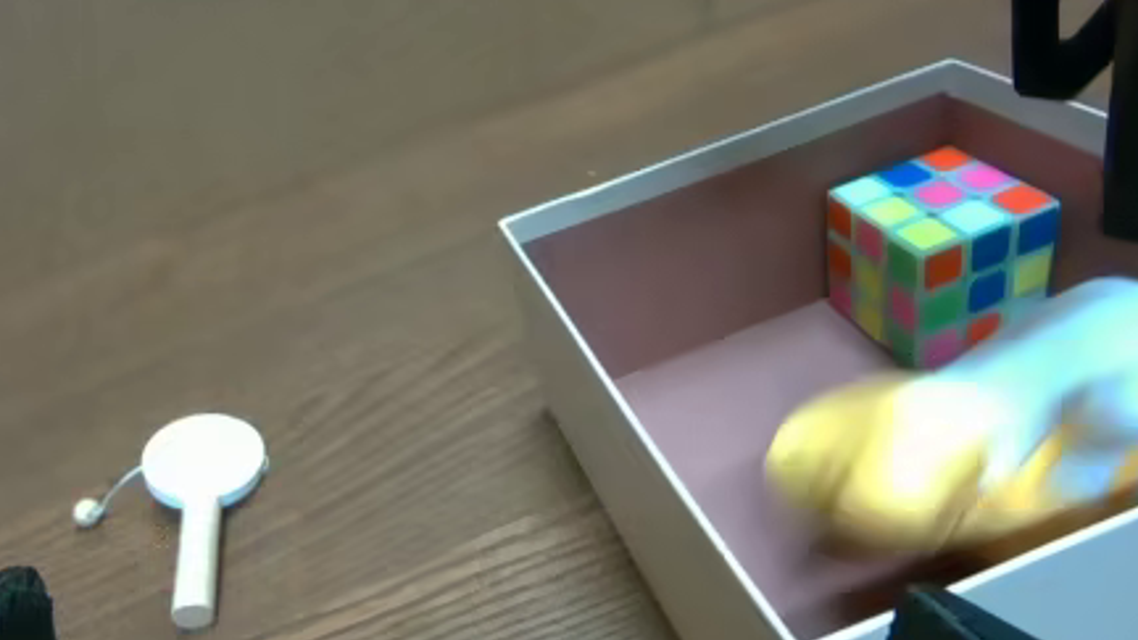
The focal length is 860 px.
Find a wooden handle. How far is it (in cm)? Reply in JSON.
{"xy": [198, 517], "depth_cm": 33.1}
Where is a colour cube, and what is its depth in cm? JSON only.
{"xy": [941, 227], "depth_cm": 30.1}
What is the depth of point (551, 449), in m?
0.336
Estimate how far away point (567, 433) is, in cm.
32.3
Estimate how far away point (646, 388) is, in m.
0.349
